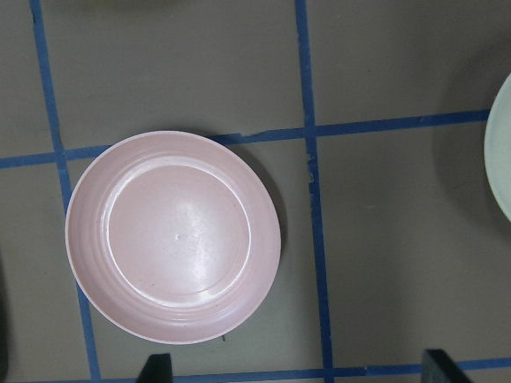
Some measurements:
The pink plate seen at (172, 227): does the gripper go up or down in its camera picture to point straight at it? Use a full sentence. To face the pink plate head-on, the arm should shift in its camera frame up.
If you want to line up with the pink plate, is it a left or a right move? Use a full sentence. To bring the tool in line with the pink plate, nudge it left.
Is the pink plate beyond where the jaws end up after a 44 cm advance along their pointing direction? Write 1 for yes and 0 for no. 0
